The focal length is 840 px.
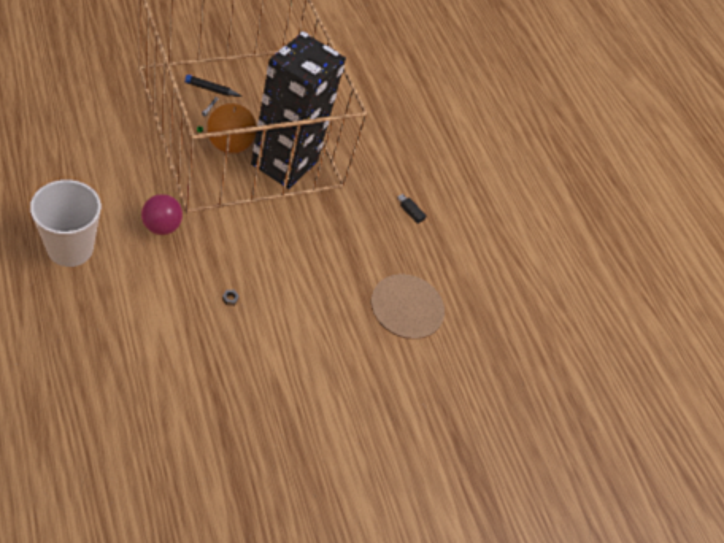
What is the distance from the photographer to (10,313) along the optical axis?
3.359 feet

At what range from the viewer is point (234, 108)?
3.955ft

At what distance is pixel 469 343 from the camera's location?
115.9 centimetres

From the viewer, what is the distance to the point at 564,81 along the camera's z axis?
1.52m

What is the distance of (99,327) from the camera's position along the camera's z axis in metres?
1.04

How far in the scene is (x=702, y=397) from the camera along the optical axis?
119.6 cm

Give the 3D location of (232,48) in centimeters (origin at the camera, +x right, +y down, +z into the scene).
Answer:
(-21.8, -37.5, 138.9)

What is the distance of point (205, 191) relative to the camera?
47.44 inches

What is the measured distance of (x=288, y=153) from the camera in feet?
3.90

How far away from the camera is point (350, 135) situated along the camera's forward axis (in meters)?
1.33

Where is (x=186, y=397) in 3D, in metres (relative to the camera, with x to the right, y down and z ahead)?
(-0.218, 0.156, 1.016)
